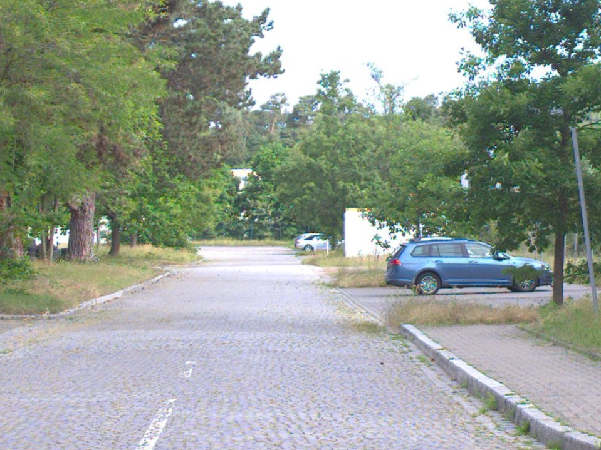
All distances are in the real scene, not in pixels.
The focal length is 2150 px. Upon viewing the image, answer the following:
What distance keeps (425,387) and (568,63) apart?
1675cm

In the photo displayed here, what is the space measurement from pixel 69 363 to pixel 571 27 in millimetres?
14098

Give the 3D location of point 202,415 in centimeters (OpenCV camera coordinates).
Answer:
(-82, 158, 1791)

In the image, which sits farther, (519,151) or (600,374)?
(519,151)

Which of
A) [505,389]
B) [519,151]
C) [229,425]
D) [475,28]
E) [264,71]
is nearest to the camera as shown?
[229,425]

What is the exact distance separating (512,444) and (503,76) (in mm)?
19289

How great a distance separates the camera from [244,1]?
72525 millimetres

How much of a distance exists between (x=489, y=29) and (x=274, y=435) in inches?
884

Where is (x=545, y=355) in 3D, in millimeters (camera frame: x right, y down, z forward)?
(2996, 1591, 26274)

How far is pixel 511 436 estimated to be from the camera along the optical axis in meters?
17.7

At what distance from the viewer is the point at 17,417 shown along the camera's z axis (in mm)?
17944

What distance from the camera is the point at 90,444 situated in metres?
15.6

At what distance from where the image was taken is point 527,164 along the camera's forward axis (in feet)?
114

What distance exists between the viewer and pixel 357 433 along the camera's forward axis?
55.5 feet

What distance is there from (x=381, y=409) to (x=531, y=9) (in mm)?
18459

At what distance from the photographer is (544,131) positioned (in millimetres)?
34774

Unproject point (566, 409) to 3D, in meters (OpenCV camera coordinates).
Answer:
(2.28, 1.58, 18.42)

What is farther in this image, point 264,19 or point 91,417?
point 264,19

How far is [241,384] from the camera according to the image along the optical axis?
2151 centimetres

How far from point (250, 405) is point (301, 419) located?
126cm

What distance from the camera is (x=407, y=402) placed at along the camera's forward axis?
20279 mm

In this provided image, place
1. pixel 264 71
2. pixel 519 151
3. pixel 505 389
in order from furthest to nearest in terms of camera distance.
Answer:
pixel 264 71
pixel 519 151
pixel 505 389

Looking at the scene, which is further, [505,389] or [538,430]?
[505,389]
